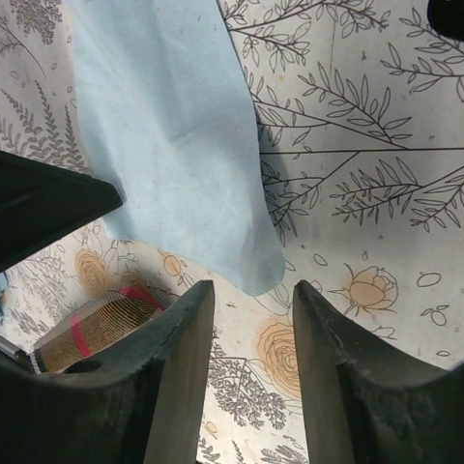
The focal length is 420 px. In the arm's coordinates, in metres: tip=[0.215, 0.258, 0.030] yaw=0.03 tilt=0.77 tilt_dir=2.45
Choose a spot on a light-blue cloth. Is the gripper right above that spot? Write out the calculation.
Light-blue cloth: pixel (163, 97)
Where the gripper would land: (288, 263)
Gap right in the picture ~ -0.061 m
Gap up in the picture ~ 0.061 m
Picture right, in the arm's axes = (cos(yaw), sin(yaw)) = (cos(0.03), sin(0.03)) = (1.000, 0.030)
Picture up, in the arm's axes = (-sin(yaw), cos(yaw)) = (-0.030, 1.000)
Move = gap right * picture right + gap up * picture up = -0.061 * (1.000, 0.030) + 0.061 * (-0.030, 1.000) = (-0.063, 0.059) m
Goal = tip + move = (0.215, 0.258) + (-0.063, 0.059) = (0.152, 0.317) m
Distance to move = sqrt((-0.063)**2 + 0.059**2) = 0.086 m
Lined up (within 0.02 m)? 0.086 >= 0.02, so no
